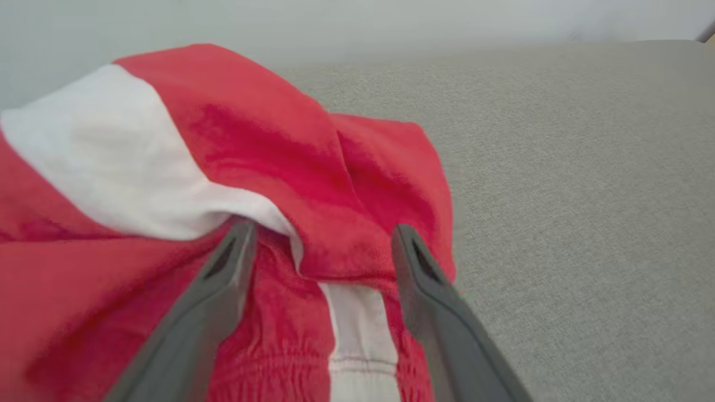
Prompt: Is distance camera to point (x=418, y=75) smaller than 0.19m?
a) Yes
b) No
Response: b)

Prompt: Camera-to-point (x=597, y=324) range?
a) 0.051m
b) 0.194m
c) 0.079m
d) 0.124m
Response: b)

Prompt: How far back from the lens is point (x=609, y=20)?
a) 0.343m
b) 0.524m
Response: b)

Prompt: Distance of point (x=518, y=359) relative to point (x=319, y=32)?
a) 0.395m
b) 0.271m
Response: a)

